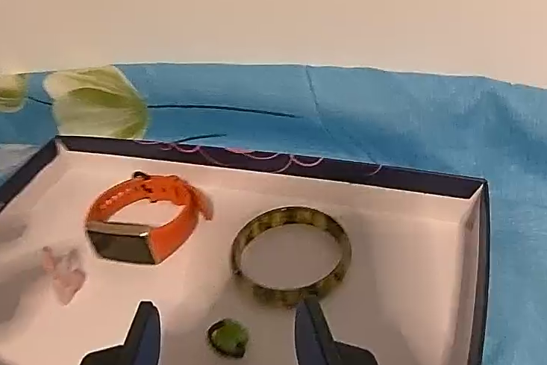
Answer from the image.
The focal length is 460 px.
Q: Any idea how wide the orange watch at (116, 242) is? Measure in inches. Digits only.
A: 2.6
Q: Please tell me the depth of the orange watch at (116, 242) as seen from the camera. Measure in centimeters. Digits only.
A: 24.4
